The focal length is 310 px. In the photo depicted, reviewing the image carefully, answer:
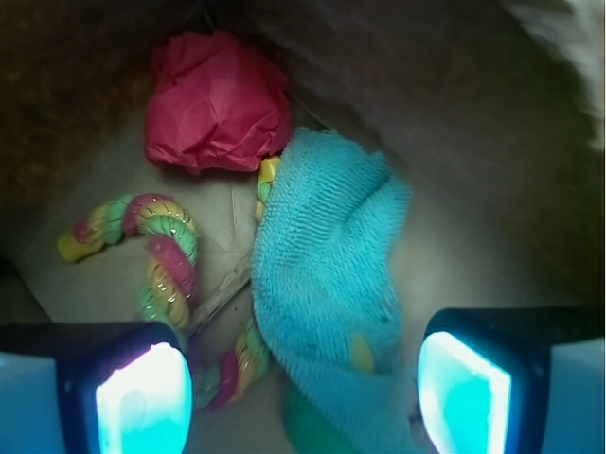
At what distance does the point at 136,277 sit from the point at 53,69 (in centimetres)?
9.2

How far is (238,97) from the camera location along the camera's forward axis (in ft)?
0.373

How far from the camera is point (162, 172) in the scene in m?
0.149

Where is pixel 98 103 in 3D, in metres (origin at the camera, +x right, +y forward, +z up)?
(-0.086, 0.136, 0.058)

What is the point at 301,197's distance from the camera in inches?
4.96

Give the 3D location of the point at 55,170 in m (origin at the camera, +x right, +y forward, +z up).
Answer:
(-0.107, 0.137, 0.028)

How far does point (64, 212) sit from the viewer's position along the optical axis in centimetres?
14.4

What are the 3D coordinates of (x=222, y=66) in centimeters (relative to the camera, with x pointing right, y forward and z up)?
(-2.4, 11.1, 6.0)

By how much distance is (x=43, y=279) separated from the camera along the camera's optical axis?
0.465 feet

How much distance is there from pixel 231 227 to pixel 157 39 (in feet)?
0.291

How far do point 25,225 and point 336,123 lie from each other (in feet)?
0.512

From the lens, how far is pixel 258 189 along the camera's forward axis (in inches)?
5.47

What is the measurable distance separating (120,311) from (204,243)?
0.050 meters

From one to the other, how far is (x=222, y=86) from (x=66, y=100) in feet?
0.233

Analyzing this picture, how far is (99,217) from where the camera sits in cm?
13.7

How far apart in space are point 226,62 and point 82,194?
94mm

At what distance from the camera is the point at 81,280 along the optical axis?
143 millimetres

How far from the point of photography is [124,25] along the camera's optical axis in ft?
0.379
